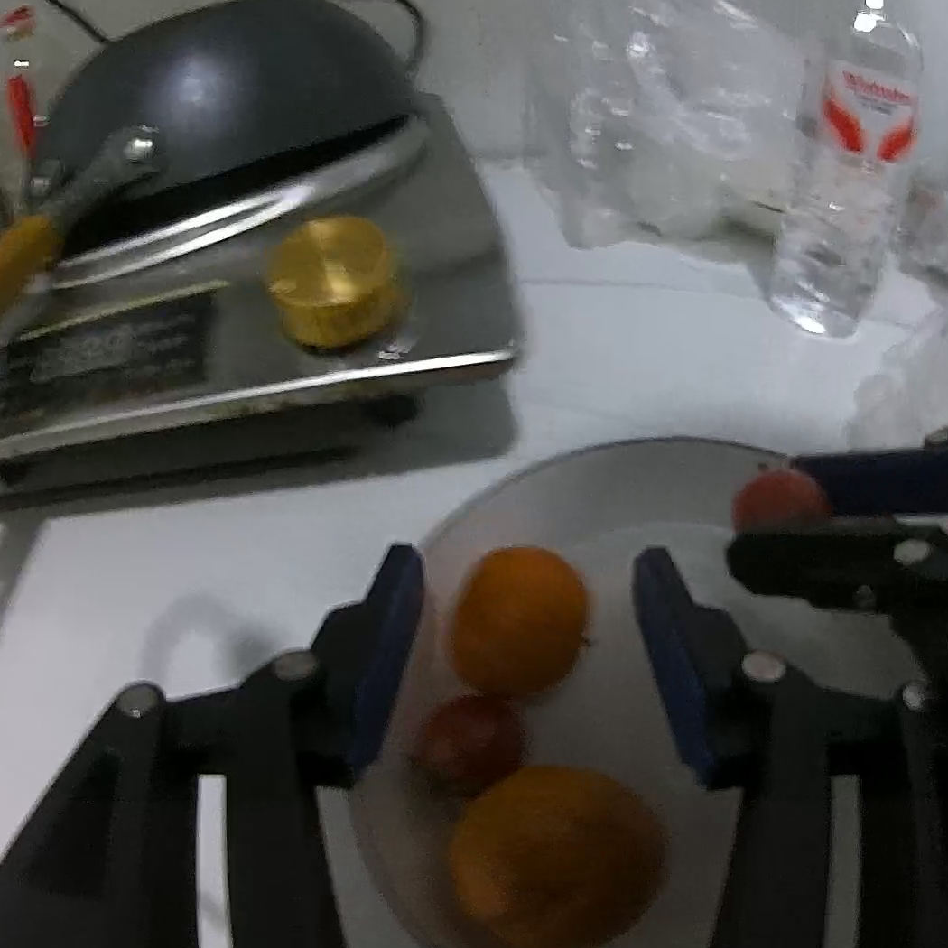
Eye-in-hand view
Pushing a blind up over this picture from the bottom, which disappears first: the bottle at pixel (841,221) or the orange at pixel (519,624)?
The orange.
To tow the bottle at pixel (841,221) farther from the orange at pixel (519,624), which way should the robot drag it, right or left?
Right.
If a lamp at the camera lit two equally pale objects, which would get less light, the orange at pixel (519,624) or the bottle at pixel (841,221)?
The bottle.
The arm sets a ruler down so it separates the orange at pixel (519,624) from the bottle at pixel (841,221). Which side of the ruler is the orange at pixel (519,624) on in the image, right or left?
Left.
